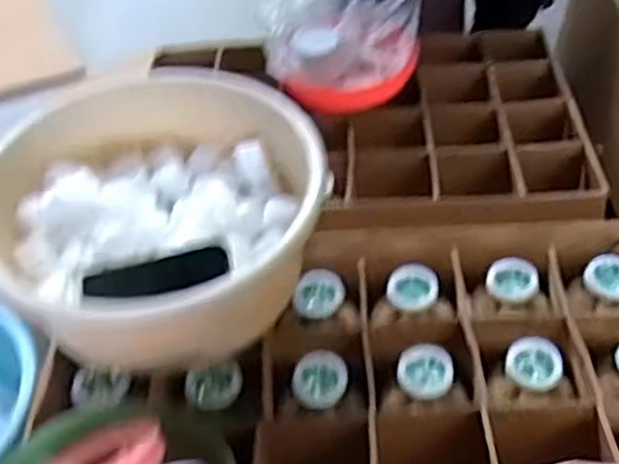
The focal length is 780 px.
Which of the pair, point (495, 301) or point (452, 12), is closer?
point (495, 301)

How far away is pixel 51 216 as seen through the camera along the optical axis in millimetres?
840

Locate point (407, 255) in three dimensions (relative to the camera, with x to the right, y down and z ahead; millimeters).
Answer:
(119, 29, 939)

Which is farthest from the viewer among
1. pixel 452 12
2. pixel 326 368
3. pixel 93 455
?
pixel 452 12

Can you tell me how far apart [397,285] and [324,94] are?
0.407m

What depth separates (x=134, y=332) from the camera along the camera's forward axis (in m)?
0.792

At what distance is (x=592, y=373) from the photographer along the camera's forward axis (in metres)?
0.783

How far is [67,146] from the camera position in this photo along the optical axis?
0.894m

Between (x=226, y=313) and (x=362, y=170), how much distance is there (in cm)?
34.2

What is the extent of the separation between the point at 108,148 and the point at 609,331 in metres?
0.599

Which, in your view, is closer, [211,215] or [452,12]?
[211,215]

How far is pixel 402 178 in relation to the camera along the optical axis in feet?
3.396

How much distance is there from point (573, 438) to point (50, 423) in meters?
0.516

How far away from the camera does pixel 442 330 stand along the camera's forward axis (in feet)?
2.720

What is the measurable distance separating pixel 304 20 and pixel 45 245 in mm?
600

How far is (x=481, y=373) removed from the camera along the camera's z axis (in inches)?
31.29

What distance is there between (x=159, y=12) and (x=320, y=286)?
1665 millimetres

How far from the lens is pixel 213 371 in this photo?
82.2 centimetres

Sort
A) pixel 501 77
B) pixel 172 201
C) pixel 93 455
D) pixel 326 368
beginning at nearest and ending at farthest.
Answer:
pixel 93 455 < pixel 326 368 < pixel 172 201 < pixel 501 77

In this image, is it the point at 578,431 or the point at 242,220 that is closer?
the point at 578,431

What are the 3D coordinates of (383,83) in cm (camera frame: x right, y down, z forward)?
(11.2, -22.4, 118.1)

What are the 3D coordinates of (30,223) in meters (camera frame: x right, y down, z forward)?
(-0.291, -0.009, 0.830)

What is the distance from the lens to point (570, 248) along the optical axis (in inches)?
35.34
